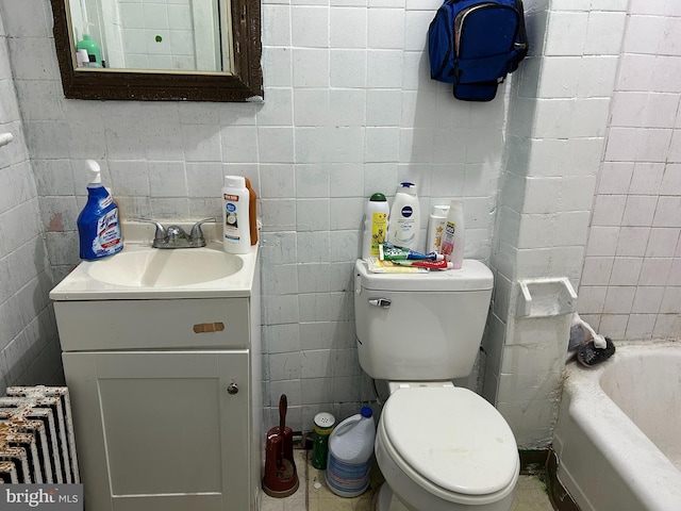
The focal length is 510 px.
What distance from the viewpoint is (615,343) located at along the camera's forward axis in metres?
1.91

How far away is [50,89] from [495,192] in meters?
1.38

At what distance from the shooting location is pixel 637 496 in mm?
1323

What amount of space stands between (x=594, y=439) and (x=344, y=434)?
31.1 inches

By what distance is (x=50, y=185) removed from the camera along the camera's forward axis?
5.00ft

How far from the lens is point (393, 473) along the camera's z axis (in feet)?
4.37

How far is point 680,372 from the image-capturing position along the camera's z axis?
185 centimetres

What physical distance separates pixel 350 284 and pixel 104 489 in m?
0.94

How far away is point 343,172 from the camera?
161 centimetres

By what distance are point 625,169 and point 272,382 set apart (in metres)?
1.41

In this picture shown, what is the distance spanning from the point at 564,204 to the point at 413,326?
0.60 m

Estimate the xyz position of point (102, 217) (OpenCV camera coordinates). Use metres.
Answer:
(-0.66, -0.11, 1.42)

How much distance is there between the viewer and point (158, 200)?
1.58 meters

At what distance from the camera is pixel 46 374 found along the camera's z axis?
1555 mm

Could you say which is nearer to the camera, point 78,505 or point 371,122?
point 78,505

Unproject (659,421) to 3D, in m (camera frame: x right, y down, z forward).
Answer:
(1.16, 0.60, 1.85)

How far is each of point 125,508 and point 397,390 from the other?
84 cm

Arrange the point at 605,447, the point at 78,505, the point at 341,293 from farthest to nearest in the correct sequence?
the point at 341,293, the point at 605,447, the point at 78,505

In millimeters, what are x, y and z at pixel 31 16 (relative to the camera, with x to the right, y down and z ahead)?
(-827, -639, 1366)

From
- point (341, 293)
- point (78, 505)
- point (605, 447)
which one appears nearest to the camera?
point (78, 505)

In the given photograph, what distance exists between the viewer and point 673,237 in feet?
5.83

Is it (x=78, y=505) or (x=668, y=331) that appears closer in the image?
(x=78, y=505)
